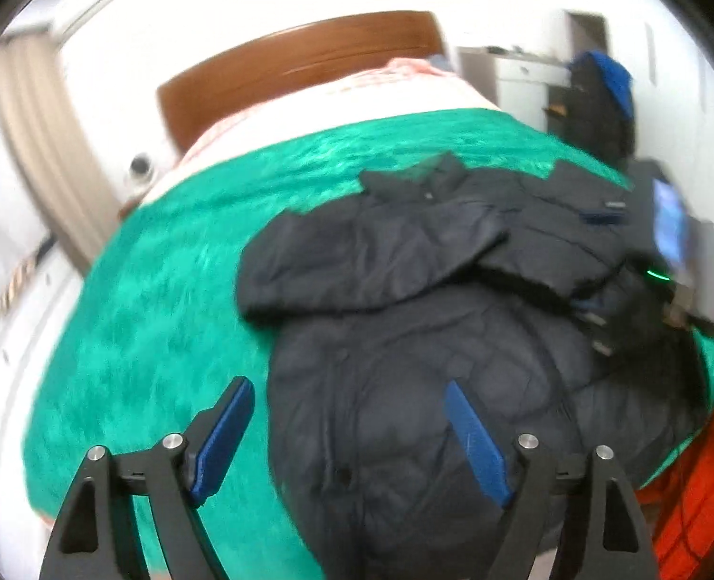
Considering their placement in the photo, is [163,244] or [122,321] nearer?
[122,321]

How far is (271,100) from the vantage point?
1.432m

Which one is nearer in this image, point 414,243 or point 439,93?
point 414,243

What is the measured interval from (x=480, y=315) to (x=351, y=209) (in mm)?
303

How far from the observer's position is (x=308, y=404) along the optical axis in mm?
259

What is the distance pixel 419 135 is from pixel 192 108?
5.102ft

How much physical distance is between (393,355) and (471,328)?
0.079 m

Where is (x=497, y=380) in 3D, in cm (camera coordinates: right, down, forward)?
(11.9, 7.5, 22.0)

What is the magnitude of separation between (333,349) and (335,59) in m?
1.803

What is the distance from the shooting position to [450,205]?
1.245 feet

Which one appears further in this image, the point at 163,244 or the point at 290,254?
the point at 163,244

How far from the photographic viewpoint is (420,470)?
19.4 cm

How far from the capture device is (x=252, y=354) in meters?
0.355

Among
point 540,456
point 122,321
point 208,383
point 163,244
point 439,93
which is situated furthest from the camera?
point 439,93

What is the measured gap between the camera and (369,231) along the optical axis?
0.428 m

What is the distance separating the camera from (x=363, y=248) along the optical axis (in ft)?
1.316

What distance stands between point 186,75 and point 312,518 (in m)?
2.157

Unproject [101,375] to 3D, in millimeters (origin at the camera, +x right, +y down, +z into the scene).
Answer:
(-474, 155, 376)

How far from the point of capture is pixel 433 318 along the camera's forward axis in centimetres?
28.7

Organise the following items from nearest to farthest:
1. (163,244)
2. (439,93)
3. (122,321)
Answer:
(122,321)
(163,244)
(439,93)

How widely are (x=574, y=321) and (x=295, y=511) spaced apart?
0.305m

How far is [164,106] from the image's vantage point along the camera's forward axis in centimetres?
134.8

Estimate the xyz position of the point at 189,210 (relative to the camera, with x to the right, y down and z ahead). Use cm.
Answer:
(-46.8, -22.9, 71.3)
